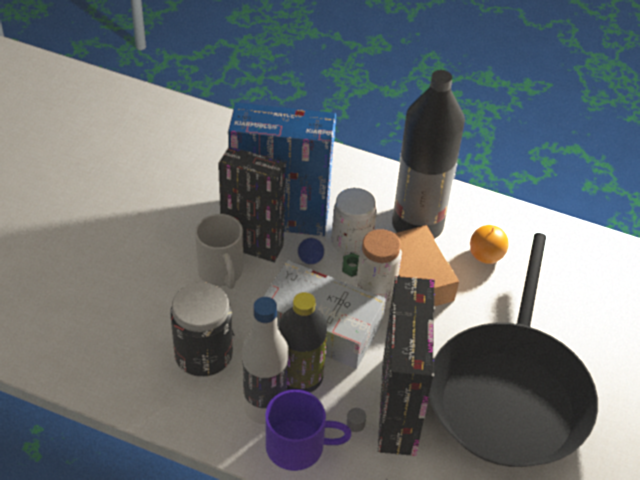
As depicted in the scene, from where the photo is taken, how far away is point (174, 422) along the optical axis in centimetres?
150.1

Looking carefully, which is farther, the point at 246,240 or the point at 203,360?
the point at 246,240

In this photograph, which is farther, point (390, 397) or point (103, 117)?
point (103, 117)

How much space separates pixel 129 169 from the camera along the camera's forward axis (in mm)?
1827

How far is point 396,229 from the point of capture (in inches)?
68.99

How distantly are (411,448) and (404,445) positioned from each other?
0.01m

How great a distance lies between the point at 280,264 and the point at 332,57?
4.788 feet

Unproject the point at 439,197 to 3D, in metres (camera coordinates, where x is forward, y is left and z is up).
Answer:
(1.671, -0.186, 0.066)

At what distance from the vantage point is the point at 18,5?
314.5cm

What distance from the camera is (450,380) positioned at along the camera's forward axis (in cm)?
156.2

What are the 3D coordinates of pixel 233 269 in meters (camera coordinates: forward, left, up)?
(1.600, 0.129, -0.044)

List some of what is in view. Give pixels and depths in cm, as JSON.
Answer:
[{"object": "mug", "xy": [296, 424], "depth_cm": 150.2}, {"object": "pan", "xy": [514, 387], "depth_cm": 155.8}]

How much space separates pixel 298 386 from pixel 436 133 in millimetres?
418

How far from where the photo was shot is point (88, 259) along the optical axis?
1.69 metres

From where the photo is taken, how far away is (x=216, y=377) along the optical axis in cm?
155.4

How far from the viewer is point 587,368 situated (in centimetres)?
153.6

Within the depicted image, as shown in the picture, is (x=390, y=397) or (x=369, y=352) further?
(x=369, y=352)

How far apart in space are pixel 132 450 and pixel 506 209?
0.93 m
